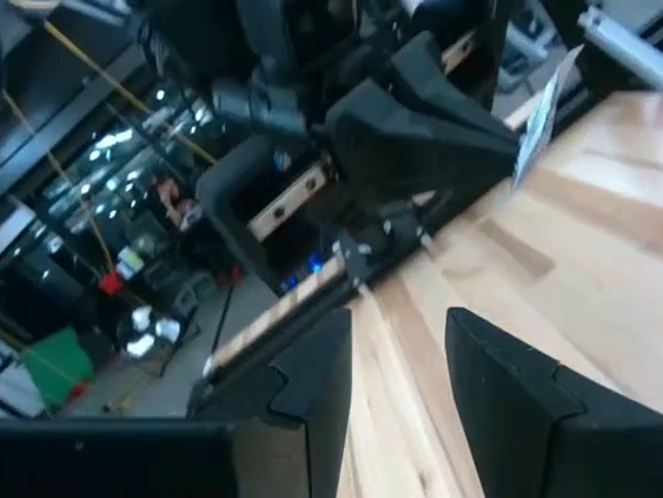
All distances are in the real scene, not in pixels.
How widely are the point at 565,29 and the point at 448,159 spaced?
0.481m

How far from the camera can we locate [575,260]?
0.376 m

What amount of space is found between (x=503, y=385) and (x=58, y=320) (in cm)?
532.6

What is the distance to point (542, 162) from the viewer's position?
54.4cm

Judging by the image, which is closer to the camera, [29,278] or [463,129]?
[463,129]

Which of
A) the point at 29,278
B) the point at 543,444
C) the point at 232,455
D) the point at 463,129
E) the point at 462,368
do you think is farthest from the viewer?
the point at 29,278

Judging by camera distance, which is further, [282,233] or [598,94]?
[598,94]

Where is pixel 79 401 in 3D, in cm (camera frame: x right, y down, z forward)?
(-256.0, 155.6, 468.2)

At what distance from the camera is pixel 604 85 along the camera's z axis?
1.783 ft

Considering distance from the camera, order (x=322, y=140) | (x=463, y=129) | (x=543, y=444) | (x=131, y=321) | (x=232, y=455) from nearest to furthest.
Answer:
(x=232, y=455) < (x=543, y=444) < (x=463, y=129) < (x=322, y=140) < (x=131, y=321)

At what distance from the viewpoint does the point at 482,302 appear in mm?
422

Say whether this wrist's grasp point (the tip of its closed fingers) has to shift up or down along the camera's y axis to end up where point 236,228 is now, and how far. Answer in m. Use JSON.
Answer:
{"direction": "up", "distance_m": 0.029}

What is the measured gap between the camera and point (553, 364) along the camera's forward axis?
0.239ft

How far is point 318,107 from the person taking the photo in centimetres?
21.8

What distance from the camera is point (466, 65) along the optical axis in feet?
0.832

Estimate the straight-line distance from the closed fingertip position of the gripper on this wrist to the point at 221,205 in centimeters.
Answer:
11.4

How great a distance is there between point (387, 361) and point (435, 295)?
9.2 centimetres

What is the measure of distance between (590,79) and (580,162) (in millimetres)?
141

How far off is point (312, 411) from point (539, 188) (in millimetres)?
514

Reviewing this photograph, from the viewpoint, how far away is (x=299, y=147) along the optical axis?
0.208 meters

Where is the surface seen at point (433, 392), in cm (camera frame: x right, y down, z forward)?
(8.8, 12.3, 37.9)

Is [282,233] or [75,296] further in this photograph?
[75,296]

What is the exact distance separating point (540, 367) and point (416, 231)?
521mm

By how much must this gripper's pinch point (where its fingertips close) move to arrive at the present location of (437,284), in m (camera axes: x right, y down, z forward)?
(0.103, 0.020, 0.395)

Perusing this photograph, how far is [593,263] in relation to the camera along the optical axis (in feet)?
1.179

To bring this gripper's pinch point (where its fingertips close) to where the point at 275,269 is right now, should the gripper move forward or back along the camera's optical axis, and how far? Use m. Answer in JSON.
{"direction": "forward", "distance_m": 0.107}

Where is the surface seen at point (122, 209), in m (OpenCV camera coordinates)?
(-1.935, -0.365, 4.277)
